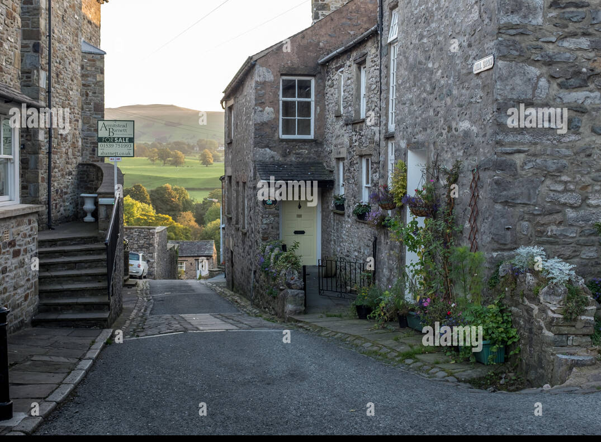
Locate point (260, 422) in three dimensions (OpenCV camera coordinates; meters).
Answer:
(-0.34, 1.67, 5.09)

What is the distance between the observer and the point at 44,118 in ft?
46.9

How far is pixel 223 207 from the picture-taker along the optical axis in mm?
27055

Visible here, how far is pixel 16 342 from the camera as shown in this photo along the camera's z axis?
8101 mm

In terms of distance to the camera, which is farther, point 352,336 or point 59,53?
point 59,53

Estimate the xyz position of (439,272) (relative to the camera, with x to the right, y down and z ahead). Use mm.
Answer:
(1970, 724, 8697)

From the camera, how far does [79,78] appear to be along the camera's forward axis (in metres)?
17.5

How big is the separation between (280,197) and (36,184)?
6118 mm

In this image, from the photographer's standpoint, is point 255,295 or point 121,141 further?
point 255,295

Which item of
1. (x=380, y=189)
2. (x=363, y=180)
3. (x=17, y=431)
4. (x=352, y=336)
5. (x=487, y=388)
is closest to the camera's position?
(x=17, y=431)

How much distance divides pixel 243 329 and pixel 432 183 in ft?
13.5

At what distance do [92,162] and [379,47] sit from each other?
876 centimetres

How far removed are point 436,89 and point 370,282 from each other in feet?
16.7

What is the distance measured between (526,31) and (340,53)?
8827 millimetres

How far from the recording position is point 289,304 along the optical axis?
1201cm

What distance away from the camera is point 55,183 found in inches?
577

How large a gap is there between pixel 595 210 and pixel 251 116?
36.7 feet

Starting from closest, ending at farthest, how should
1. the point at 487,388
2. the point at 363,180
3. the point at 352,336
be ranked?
the point at 487,388 → the point at 352,336 → the point at 363,180

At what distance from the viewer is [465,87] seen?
8.10 metres

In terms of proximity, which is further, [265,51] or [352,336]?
[265,51]

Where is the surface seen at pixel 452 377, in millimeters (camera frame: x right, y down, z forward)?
(1663, 1722, 6754)

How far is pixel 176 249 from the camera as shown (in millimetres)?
48405

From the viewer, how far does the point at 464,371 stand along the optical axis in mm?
6887
